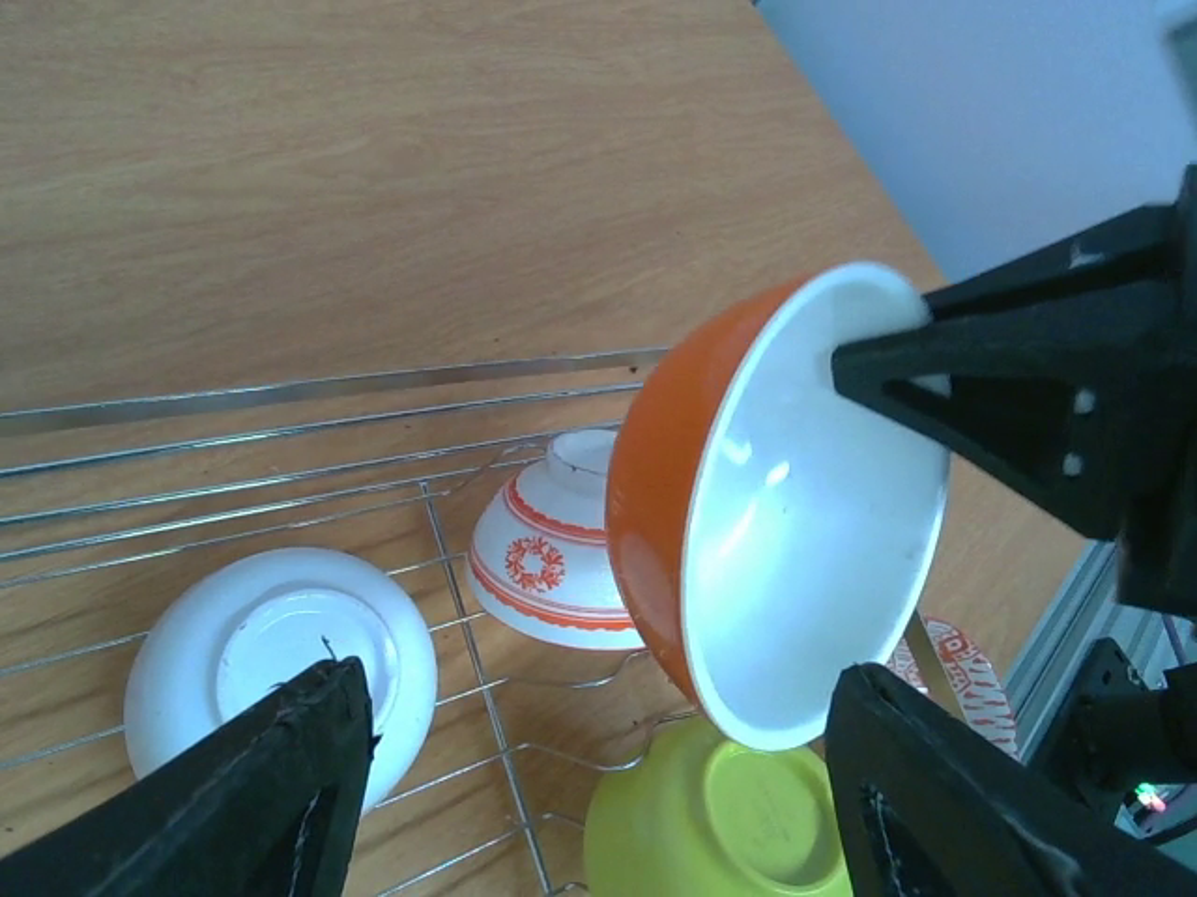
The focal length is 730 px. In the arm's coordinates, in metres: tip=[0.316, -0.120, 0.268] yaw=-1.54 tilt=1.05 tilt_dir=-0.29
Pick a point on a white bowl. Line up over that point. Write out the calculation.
White bowl: at (537, 570)
Where the gripper would land: (291, 795)
Gap right in the image ~ 0.061 m
Gap up in the image ~ 0.077 m
Image right, in the arm's axes = (cos(yaw), sin(yaw)) = (cos(-1.54), sin(-1.54)) = (0.031, -1.000)
Image up, in the arm's axes = (-sin(yaw), cos(yaw)) = (1.000, 0.031)
Move = gap right * image right + gap up * image up = 0.061 * (0.031, -1.000) + 0.077 * (1.000, 0.031) = (0.079, -0.059) m
Target = tip + move = (0.316, -0.120) + (0.079, -0.059) = (0.395, -0.179) m
Distance to move = sqrt(0.079**2 + (-0.059)**2) = 0.099 m
Lined up before the move (within 0.02 m)? 0.099 >= 0.02, so no
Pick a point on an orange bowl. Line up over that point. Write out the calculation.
Orange bowl: at (775, 512)
Where the gripper would land: (291, 795)
Gap right in the image ~ 0.100 m
Gap up in the image ~ 0.075 m
Image right, in the arm's axes = (cos(yaw), sin(yaw)) = (cos(-1.54), sin(-1.54)) = (0.031, -1.000)
Image up, in the arm's axes = (-sin(yaw), cos(yaw)) = (1.000, 0.031)
Move = gap right * image right + gap up * image up = 0.100 * (0.031, -1.000) + 0.075 * (1.000, 0.031) = (0.078, -0.098) m
Target = tip + move = (0.316, -0.120) + (0.078, -0.098) = (0.394, -0.218) m
Distance to move = sqrt(0.078**2 + (-0.098)**2) = 0.125 m
Lined up before the move (within 0.02 m)? 0.125 >= 0.02, so no
